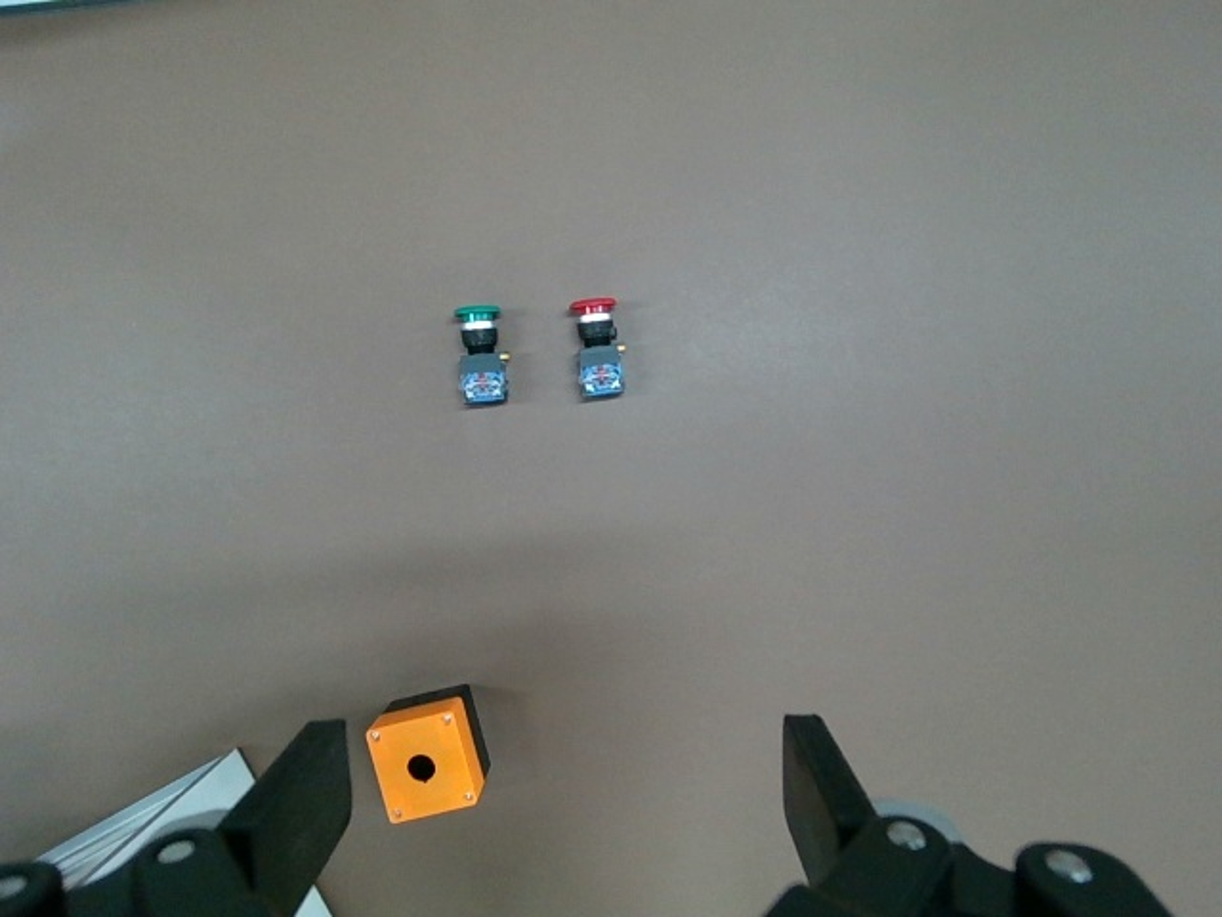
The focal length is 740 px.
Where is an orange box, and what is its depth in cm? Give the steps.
Location: (426, 740)
Endpoints: (376, 768), (483, 741)
Span in pixels = √((483 − 376)² + (768 − 741)²) = 110 px
Real span ≈ 8.6 cm
Depth = focal length × real span ÷ span in pixels = 740 × 8.6 ÷ 110 = 57.9 cm
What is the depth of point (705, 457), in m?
0.62
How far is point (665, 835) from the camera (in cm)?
64.7
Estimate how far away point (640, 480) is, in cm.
62.6
